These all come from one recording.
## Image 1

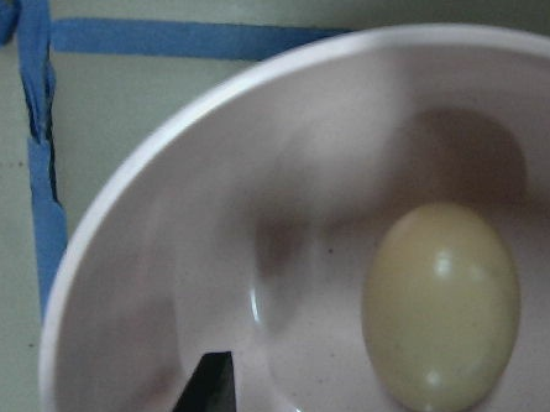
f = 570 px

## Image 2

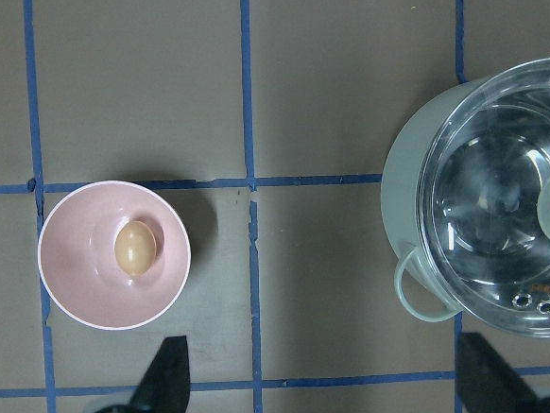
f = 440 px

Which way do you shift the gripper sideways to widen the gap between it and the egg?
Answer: Right
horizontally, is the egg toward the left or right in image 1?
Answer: Right
